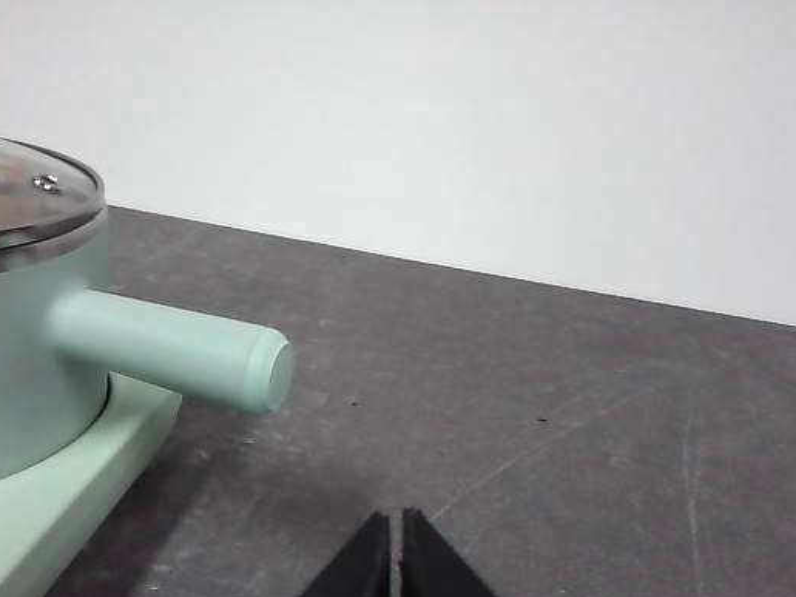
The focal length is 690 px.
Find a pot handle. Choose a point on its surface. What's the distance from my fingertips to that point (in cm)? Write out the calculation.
Where the fingertips would meet: at (397, 534), depth ≈ 12.3 cm
Pot handle: at (236, 363), depth ≈ 23.3 cm
Forward = object depth - fingertip depth = 23.3 - 12.3 = 11.0 cm
Right of the fingertips ≈ -5.3 cm
Down from the fingertips ≈ -3.1 cm
Straight-line distance = √(forward² + right² + down²) = √(11.0² + (-5.3)² + (-3.1)²) = 12.6 cm
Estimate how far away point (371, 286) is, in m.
0.644
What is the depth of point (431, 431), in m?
0.433
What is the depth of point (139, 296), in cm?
54.7
